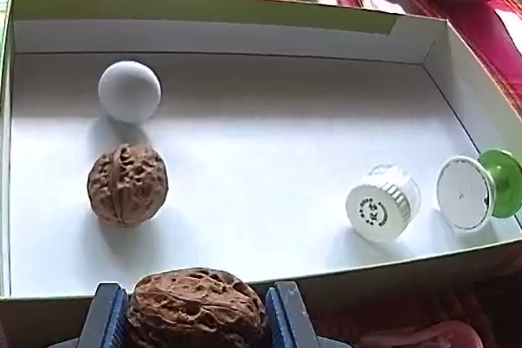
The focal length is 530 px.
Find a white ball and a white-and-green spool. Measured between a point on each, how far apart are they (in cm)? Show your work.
White ball: pixel (128, 90), depth ≈ 21.4 cm
White-and-green spool: pixel (486, 190), depth ≈ 20.1 cm
Gap in the image plane ≈ 15.5 cm
Depth gap = 21.4 - 20.1 = 1.3 cm
Total distance = sqrt(gap in the image plane^2 + depth gap^2) = sqrt(15.5^2 + 1.3^2) = 15.6 cm
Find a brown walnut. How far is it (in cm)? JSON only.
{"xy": [197, 330], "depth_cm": 10.4}
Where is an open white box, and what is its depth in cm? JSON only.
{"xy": [442, 267], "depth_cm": 17.7}
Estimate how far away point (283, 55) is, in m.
0.279
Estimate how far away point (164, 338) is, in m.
0.106
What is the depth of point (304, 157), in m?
0.234
